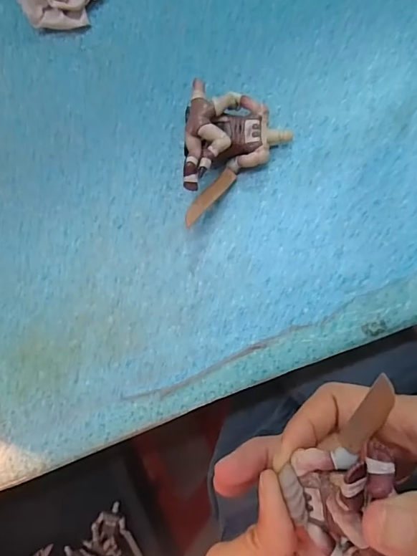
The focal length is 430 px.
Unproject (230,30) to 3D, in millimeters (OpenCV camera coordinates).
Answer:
(13, -149, 258)

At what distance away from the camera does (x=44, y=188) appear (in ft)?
0.88

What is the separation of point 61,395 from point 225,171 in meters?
0.17

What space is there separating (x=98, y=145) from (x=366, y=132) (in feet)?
0.52

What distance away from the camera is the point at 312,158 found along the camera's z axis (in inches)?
9.69

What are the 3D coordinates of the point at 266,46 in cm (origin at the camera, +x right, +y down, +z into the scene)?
(3.5, -13.8, 25.4)

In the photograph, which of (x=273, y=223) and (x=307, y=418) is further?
(x=273, y=223)

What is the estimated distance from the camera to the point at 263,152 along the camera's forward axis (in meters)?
0.24

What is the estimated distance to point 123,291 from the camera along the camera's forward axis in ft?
0.85

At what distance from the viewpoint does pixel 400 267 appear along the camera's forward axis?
23.7 centimetres

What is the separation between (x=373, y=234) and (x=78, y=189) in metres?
0.18

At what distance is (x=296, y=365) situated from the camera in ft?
0.80

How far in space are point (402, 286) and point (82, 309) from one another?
0.19 metres

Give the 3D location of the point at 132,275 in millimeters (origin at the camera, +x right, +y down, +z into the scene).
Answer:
(-46, -2, 259)

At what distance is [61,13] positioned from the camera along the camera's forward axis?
260 millimetres

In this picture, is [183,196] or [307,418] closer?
[307,418]

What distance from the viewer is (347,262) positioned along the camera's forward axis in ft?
0.79

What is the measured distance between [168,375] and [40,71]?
0.21 meters

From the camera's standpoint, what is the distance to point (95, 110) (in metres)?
0.27

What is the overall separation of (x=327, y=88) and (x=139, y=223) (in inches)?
5.33

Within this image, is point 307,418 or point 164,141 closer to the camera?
point 307,418
